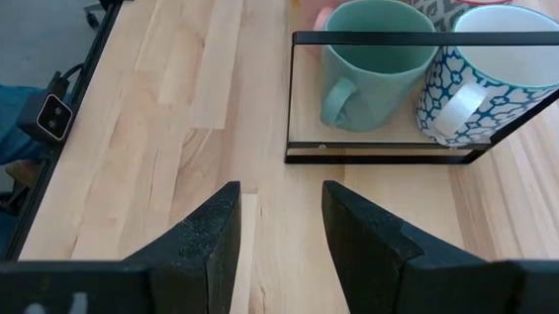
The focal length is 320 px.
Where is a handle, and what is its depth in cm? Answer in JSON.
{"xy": [460, 107], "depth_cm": 22.6}
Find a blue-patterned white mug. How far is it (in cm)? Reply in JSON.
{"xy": [489, 81], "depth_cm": 22.1}
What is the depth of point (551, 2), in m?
0.457
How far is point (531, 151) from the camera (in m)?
0.350
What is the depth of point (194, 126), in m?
0.390
